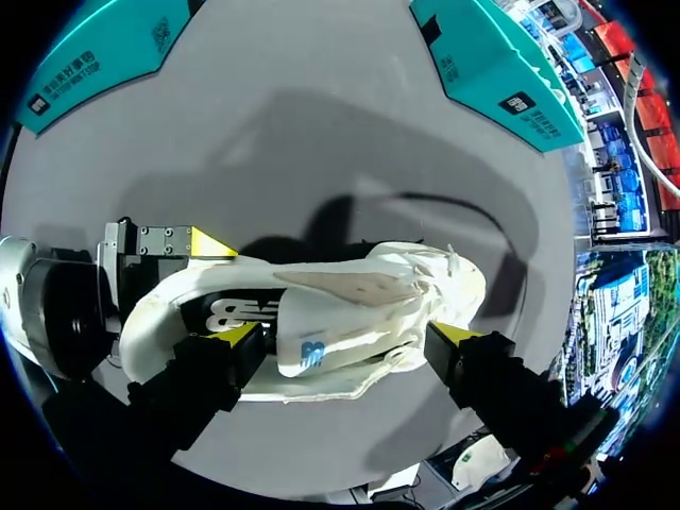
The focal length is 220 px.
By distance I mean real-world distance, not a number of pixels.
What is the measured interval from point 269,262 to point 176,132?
0.17 m

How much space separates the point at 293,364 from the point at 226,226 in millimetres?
127

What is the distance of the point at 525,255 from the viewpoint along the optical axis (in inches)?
12.00

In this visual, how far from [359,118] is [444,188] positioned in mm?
127

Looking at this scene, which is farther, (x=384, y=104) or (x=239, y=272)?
(x=384, y=104)

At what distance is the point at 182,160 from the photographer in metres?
0.16

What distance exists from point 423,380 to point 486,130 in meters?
0.39

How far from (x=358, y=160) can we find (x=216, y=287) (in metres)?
0.17

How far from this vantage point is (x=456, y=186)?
250 millimetres

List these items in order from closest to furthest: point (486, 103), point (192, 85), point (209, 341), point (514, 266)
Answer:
1. point (209, 341)
2. point (192, 85)
3. point (486, 103)
4. point (514, 266)

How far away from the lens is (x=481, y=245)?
26.2 cm

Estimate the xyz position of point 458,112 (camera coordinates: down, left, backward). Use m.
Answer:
(-0.197, -0.169, -0.262)

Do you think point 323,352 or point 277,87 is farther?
point 277,87

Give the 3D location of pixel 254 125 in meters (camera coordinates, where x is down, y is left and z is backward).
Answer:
(-0.113, 0.086, -0.181)

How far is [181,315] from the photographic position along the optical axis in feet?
0.39

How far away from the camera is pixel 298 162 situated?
0.635 feet

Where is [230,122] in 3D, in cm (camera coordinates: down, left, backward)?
(-11.7, 11.0, -17.3)

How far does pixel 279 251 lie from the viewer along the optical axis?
18.8 centimetres

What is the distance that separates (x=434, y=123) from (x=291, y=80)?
182mm

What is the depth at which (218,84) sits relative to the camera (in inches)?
6.55

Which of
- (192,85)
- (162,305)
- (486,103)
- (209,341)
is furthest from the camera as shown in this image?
(486,103)

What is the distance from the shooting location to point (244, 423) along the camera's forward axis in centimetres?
16.6

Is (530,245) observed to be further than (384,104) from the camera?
Yes
